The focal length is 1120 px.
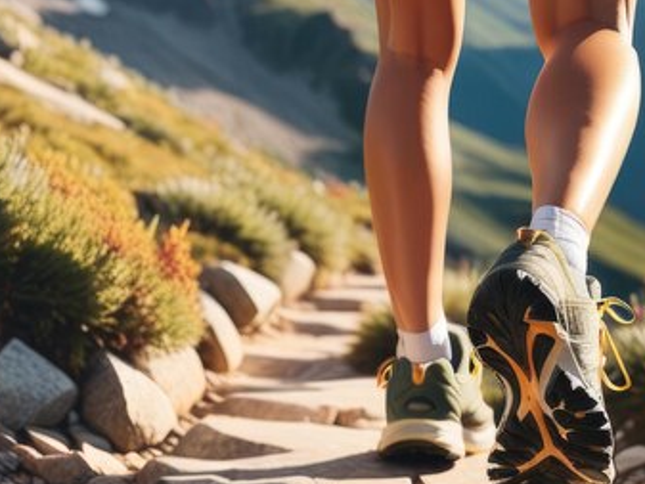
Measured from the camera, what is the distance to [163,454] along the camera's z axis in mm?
4418

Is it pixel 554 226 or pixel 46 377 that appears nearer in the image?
pixel 554 226

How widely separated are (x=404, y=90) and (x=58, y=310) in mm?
2023

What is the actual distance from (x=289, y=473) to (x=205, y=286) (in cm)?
346

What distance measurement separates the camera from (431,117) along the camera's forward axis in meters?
3.05

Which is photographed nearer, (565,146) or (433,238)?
(565,146)

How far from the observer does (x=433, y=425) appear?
331 centimetres

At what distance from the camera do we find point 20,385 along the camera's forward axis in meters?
4.07

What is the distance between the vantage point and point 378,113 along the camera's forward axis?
306 centimetres

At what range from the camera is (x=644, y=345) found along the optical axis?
5.82 metres

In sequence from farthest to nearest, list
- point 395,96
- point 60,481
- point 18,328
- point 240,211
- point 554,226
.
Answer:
point 240,211 > point 18,328 > point 60,481 > point 395,96 > point 554,226

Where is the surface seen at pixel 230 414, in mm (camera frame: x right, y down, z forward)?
(-414, 779, 5114)

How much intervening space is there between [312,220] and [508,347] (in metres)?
7.69

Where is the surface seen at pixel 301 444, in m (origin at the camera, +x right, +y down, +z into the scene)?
(-0.08, 0.74, 4.11)

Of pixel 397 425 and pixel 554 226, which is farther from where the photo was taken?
pixel 397 425

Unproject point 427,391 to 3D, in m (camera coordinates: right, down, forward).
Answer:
(0.31, 0.44, 3.28)

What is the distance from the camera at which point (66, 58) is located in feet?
59.5

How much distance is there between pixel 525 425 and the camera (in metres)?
2.57

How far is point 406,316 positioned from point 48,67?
43.2 ft

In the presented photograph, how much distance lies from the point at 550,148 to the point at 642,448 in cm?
281

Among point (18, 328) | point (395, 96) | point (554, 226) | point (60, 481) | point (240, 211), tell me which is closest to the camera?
point (554, 226)

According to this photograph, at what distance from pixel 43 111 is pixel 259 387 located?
452cm

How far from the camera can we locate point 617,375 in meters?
5.91
